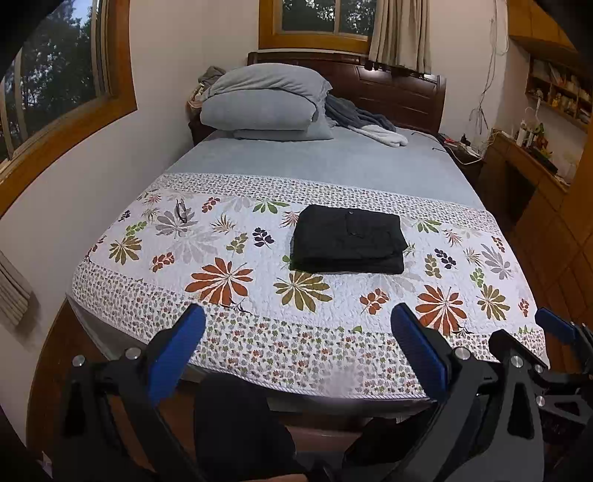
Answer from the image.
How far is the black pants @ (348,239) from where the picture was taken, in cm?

63.9 cm

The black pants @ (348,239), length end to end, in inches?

13.7 in

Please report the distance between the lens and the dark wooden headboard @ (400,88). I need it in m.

1.545 m

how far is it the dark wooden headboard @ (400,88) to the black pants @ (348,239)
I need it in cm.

183.1 cm

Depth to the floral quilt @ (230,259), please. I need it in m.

0.650 m

